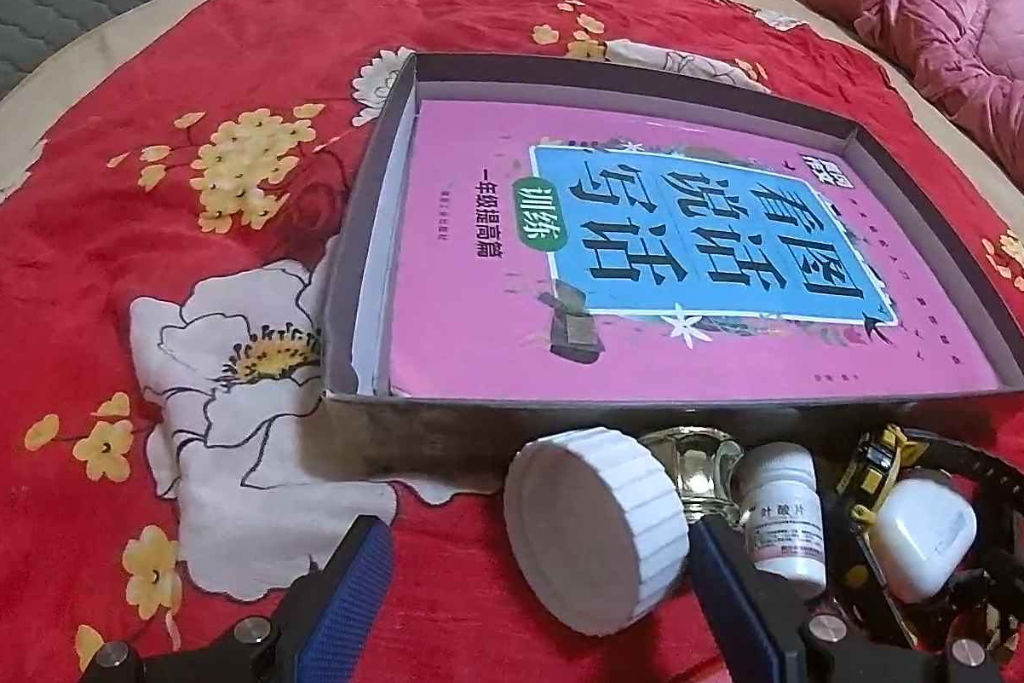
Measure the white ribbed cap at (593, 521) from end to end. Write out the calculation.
Physical size ≈ 4.5 cm
Edge pixels: (551, 436), (641, 616)
Size in pixels = √((641 − 551)² + (616 − 436)²) = 201 px
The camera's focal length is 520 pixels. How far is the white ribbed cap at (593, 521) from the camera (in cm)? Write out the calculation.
Distance = focal length × physical size ÷ size in pixels = 520 × 4.5 ÷ 201 = 11.6 cm
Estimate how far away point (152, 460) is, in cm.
12.6
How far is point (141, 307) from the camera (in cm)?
14.0
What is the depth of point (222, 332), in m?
0.15
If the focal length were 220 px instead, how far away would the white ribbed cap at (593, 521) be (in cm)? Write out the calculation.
Distance = focal length × physical size ÷ size in pixels = 220 × 4.5 ÷ 201 = 4.9 cm
